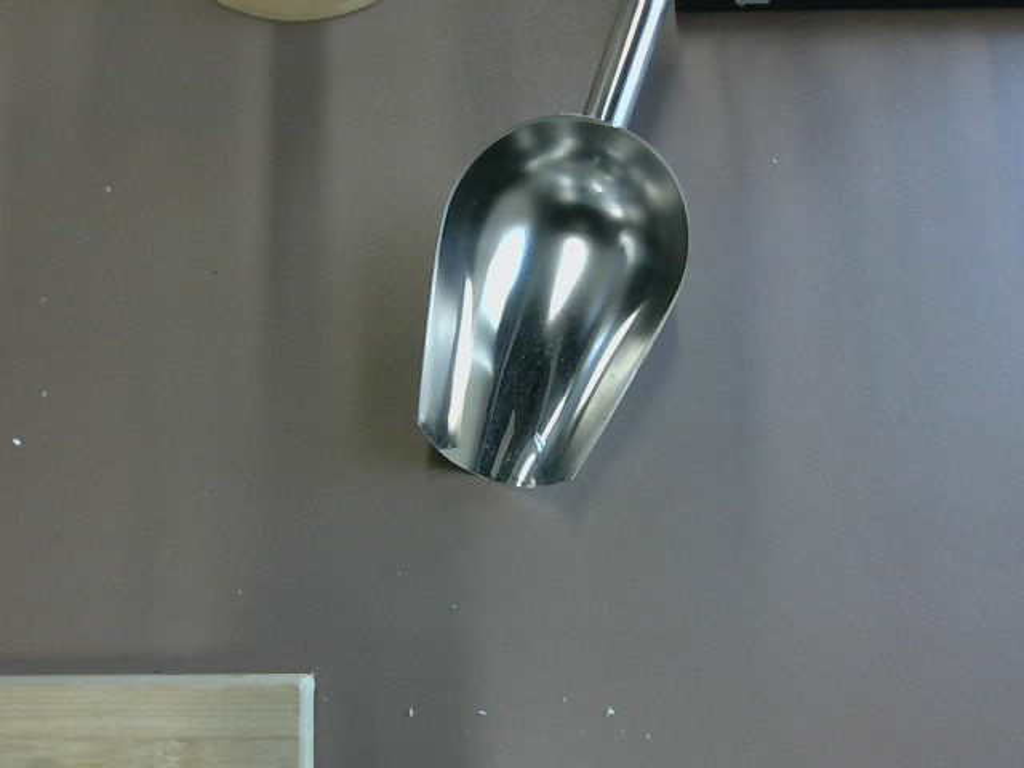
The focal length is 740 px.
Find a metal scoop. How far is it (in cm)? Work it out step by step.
Pixel: (560, 264)
Edge pixels: (444, 222), (685, 256)
Apparent size = √((685 − 444)² + (256 − 222)²) = 243 px
Physical size ≈ 9.6 cm
Distance from the camera = focal length × physical size / apparent size = 740 × 9.6 / 243 = 29.2 cm
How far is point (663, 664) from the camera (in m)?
0.309
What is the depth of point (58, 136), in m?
0.344
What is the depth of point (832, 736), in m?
0.304
